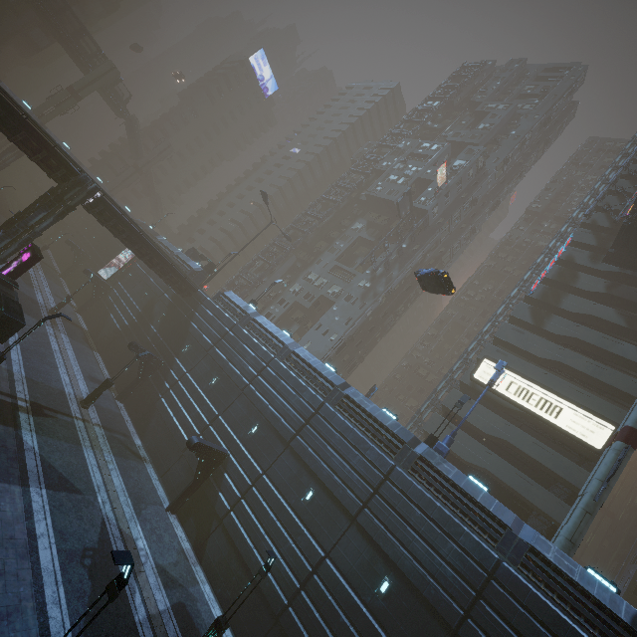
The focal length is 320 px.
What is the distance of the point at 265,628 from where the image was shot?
1619 cm

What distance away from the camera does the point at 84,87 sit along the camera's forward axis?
176 feet

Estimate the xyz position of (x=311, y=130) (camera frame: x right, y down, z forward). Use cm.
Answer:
(-186, -4676, 7938)

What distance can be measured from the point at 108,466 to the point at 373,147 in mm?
64652

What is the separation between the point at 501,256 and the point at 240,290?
185 ft

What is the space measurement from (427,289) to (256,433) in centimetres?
1607

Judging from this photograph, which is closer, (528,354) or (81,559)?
(81,559)

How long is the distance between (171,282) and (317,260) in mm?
25245

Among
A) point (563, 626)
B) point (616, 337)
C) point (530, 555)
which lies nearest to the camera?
point (563, 626)

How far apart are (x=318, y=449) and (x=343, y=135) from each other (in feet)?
247

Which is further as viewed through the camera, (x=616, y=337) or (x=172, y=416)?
(x=616, y=337)

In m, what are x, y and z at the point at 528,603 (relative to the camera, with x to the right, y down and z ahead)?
(8.87, 12.07, 13.48)

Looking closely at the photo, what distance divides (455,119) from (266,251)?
44490 mm

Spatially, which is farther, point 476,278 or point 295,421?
point 476,278

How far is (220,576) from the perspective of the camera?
59.7 ft

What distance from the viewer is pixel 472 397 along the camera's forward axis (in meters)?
31.0

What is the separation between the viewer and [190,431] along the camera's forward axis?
24172 millimetres

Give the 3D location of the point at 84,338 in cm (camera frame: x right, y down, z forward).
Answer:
(-2493, 217, 3388)

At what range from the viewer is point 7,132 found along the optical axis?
2041 centimetres

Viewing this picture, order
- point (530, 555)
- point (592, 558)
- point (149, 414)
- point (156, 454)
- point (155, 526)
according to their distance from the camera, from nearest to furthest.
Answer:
point (530, 555) < point (155, 526) < point (156, 454) < point (149, 414) < point (592, 558)

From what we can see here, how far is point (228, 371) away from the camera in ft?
86.0

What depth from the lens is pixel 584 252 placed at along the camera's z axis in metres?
34.0

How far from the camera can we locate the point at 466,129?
5778 cm
